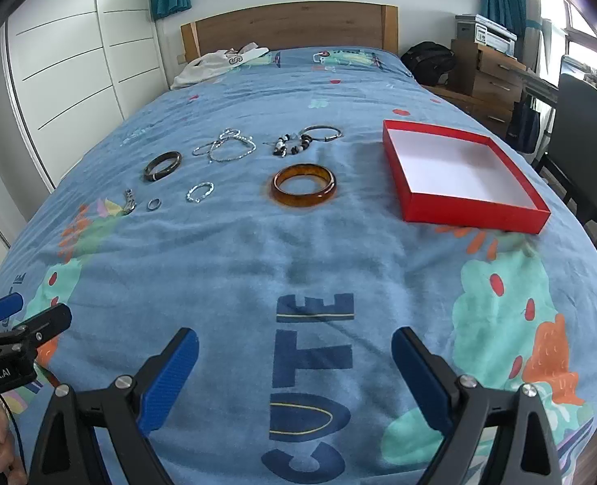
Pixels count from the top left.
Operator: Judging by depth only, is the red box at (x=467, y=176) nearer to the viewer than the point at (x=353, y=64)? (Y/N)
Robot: Y
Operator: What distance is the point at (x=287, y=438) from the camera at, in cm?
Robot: 13.1 centimetres
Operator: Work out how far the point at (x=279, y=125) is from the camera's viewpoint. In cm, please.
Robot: 43.8 centimetres
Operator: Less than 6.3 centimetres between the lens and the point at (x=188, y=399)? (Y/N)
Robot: N
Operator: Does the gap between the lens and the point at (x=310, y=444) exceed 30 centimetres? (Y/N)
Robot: N
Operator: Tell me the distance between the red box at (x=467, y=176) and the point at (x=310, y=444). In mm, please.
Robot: 382 millimetres
